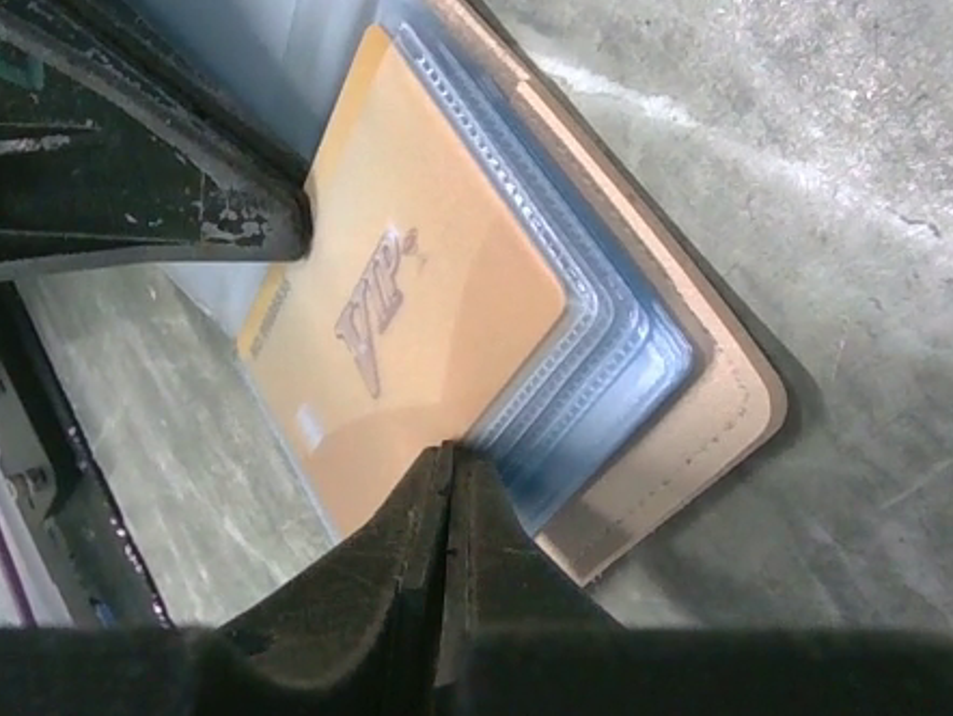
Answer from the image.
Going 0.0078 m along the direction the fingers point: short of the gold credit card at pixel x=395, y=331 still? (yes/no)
yes
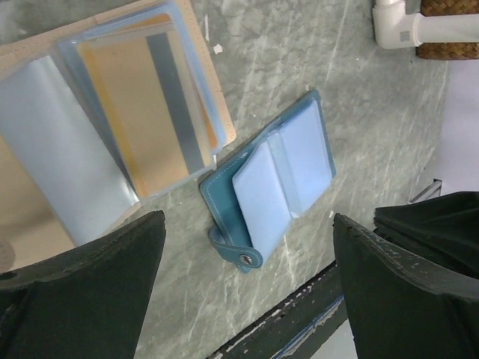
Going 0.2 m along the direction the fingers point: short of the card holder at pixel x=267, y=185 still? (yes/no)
no
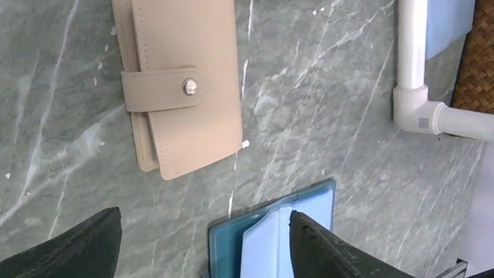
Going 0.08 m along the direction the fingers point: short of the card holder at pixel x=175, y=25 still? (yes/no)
yes
